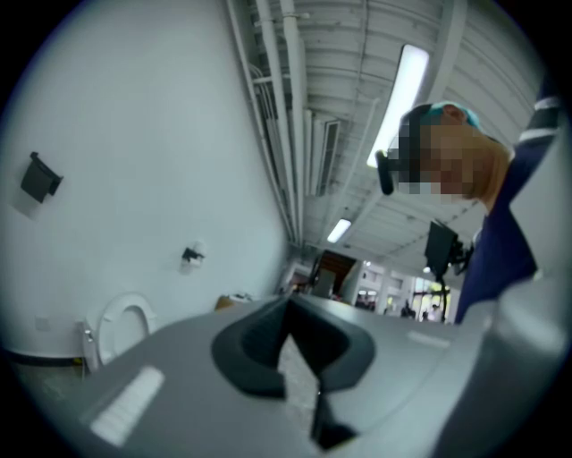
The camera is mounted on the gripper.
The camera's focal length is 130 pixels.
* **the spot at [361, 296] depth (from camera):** 3.53 metres
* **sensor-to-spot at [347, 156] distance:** 1.54 metres
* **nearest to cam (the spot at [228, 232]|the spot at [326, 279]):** the spot at [228, 232]
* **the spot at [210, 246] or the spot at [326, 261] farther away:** the spot at [326, 261]
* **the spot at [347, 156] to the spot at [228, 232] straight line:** 1.74 metres
